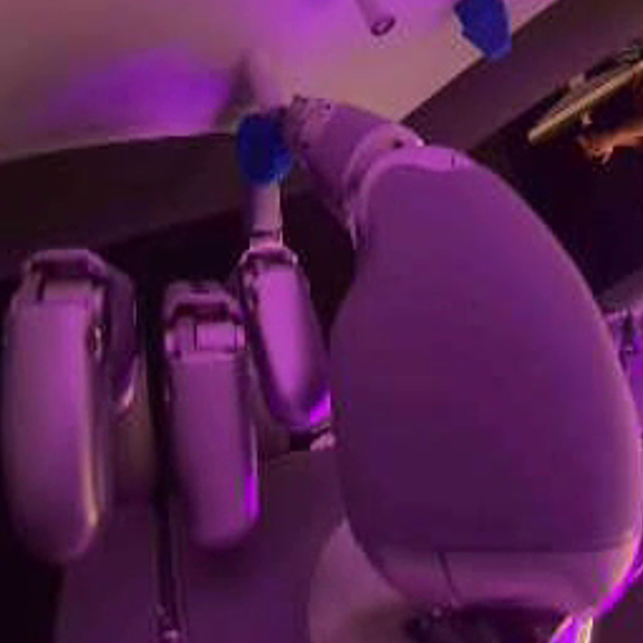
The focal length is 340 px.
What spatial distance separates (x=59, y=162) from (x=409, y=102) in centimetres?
19.9

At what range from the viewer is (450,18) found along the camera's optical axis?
0.122 m

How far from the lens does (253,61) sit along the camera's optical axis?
9.5 centimetres

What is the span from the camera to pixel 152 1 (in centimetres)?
5.9

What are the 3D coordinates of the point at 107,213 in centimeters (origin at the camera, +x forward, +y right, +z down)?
(14.5, -10.5, -3.9)

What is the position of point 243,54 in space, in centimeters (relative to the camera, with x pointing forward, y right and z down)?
(9.3, -2.6, -6.7)

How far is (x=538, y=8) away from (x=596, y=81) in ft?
4.249

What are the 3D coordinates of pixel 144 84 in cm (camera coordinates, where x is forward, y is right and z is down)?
(8.3, -5.3, -5.3)

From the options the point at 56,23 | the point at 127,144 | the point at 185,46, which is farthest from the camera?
the point at 127,144

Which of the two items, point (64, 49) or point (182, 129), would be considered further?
point (182, 129)

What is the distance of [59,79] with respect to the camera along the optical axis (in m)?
0.063

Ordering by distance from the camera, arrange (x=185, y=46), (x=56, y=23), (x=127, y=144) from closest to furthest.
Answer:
(x=56, y=23) → (x=185, y=46) → (x=127, y=144)

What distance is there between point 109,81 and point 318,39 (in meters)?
0.070

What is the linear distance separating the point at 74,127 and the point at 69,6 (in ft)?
0.132

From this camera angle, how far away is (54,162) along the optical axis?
89 millimetres

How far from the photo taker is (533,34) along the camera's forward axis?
17.0cm

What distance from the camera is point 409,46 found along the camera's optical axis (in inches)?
5.21

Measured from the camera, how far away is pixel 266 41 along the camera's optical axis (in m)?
0.092

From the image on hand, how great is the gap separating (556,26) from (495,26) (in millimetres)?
139

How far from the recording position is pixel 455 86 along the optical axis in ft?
0.688

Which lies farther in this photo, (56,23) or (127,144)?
(127,144)

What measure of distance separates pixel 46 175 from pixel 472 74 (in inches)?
9.97
